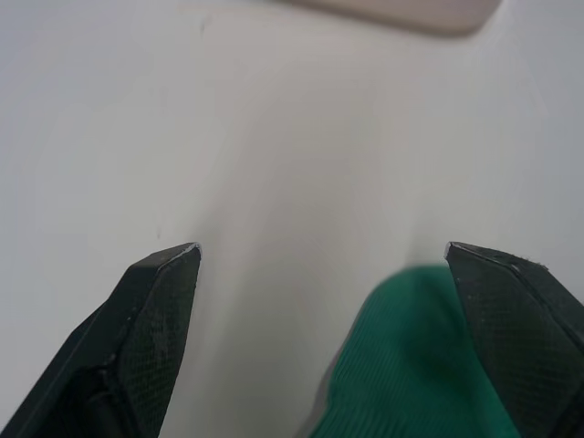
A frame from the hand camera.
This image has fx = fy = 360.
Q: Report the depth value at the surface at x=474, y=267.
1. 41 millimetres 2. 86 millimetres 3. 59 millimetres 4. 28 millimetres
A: 2.
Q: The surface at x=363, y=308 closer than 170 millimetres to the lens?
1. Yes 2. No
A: 1.
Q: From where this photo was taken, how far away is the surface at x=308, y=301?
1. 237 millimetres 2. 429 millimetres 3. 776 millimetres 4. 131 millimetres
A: 4.
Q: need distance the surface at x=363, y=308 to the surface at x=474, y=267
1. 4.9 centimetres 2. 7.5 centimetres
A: 1.
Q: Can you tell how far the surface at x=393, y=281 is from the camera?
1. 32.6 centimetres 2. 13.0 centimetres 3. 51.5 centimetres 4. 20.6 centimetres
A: 2.
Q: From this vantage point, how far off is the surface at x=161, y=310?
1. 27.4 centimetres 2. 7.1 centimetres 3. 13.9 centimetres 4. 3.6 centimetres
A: 2.
